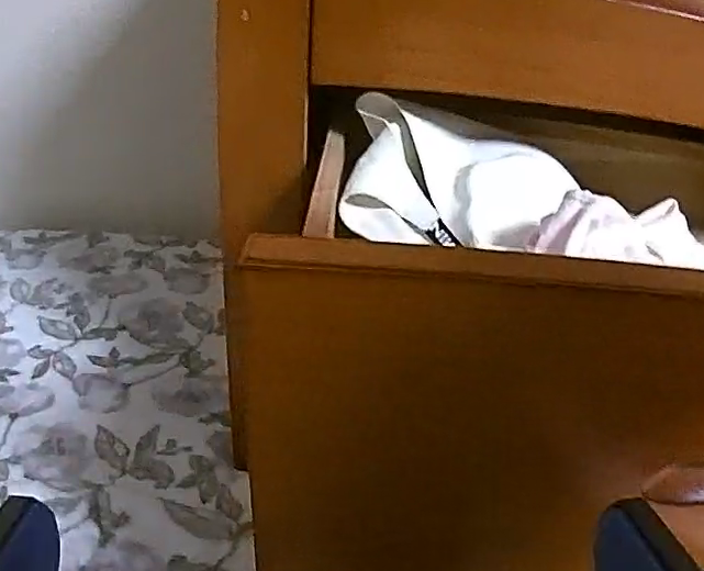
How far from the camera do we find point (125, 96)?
0.737m

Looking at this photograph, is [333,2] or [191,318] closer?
[333,2]

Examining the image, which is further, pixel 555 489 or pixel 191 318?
pixel 191 318

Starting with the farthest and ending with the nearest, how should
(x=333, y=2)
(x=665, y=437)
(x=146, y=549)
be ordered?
(x=146, y=549) → (x=333, y=2) → (x=665, y=437)

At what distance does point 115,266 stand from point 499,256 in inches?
24.32

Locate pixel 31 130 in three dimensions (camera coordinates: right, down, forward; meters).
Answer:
(-0.399, -0.199, 0.761)

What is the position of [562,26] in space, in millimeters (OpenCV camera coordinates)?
(112, -137, 325)

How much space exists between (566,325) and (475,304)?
0.090 ft

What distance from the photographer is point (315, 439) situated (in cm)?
20.3

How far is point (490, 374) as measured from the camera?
0.621ft

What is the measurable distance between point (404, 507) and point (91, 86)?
68.5 cm

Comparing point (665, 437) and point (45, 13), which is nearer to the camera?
point (665, 437)

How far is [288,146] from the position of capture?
0.356 m

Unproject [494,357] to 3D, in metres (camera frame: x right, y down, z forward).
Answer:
(0.040, 0.020, 0.187)

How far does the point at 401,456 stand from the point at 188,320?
1.507 ft

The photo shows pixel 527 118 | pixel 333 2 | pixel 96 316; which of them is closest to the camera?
pixel 333 2

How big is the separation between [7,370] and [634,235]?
0.512 meters

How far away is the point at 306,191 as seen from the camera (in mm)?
373

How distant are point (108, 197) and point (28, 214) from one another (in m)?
0.125

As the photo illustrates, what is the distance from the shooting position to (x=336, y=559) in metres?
0.231

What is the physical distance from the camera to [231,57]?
13.13 inches

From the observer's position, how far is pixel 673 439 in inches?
7.87

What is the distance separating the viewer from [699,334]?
181mm
